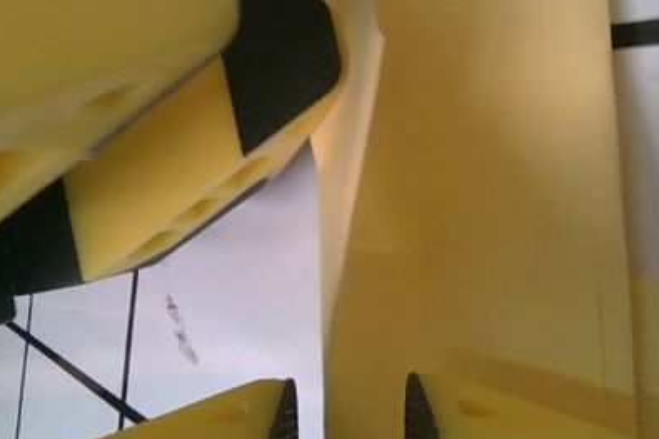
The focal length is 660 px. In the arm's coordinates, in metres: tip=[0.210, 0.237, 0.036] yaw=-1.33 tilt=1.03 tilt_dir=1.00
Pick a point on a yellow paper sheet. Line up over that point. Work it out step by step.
Yellow paper sheet: at (484, 267)
Going straight down, the gripper lands at: (473, 392)
Gap right in the image ≈ 0.006 m
Gap up in the image ≈ 0.020 m
Image right, in the arm's axes = (cos(yaw), sin(yaw)) = (cos(-1.33), sin(-1.33)) = (0.238, -0.971)
Image up, in the arm's axes = (-sin(yaw), cos(yaw)) = (0.971, 0.238)
Move = gap right × image right + gap up × image up = 0.006 × (0.238, -0.971) + 0.020 × (0.971, 0.238) = (0.021, -0.001) m
Goal = tip + move = (0.210, 0.237) + (0.021, -0.001) = (0.231, 0.236) m
Length of the move = √(0.021² + (-0.001)²) = 0.021 m
Lined up to begin with (within 0.02 m)? 0.021 ≥ 0.02, so no
